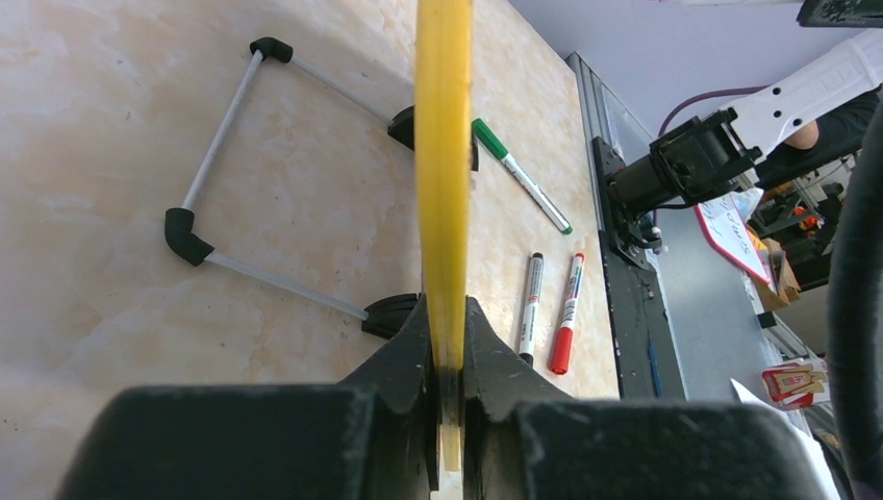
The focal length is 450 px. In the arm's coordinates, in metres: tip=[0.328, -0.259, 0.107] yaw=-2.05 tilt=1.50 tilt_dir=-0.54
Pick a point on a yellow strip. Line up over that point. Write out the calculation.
Yellow strip: at (443, 70)
Where the gripper would land: (322, 382)
Error right in the picture ≈ -0.061 m (as if seen from straight overhead; perspective puts the point's pixel right of the landing spot)
Error up in the picture ≈ -0.013 m (as if seen from straight overhead; perspective puts the point's pixel above the landing spot)
Picture right, in the arm's axes = (cos(yaw), sin(yaw)) = (cos(-2.05), sin(-2.05)) = (-0.461, -0.887)
Picture up, in the arm's axes = (-sin(yaw), cos(yaw)) = (0.887, -0.461)
Move = error right * picture right + error up * picture up = -0.061 * (-0.461, -0.887) + (-0.013) * (0.887, -0.461) = (0.017, 0.060) m
Target = tip + move = (0.328, -0.259) + (0.017, 0.060) = (0.345, -0.199) m
Distance to move = sqrt(0.017^2 + 0.060^2) = 0.062 m
Lined up before moving (within 0.02 m)? 0.062 >= 0.02, so no
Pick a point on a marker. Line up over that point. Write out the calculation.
Marker: at (559, 364)
Where the gripper would land: (322, 382)
Error right in the picture ≈ 0.179 m
Error up in the picture ≈ 0.052 m
Picture right, in the arm's axes = (cos(yaw), sin(yaw)) = (cos(-2.05), sin(-2.05)) = (-0.461, -0.887)
Picture up, in the arm's axes = (-sin(yaw), cos(yaw)) = (0.887, -0.461)
Move = error right * picture right + error up * picture up = 0.179 * (-0.461, -0.887) + 0.052 * (0.887, -0.461) = (-0.036, -0.183) m
Target = tip + move = (0.328, -0.259) + (-0.036, -0.183) = (0.292, -0.442) m
Distance to move = sqrt((-0.036)^2 + (-0.183)^2) = 0.187 m
Lined up before moving (within 0.02 m)? 0.187 >= 0.02, so no
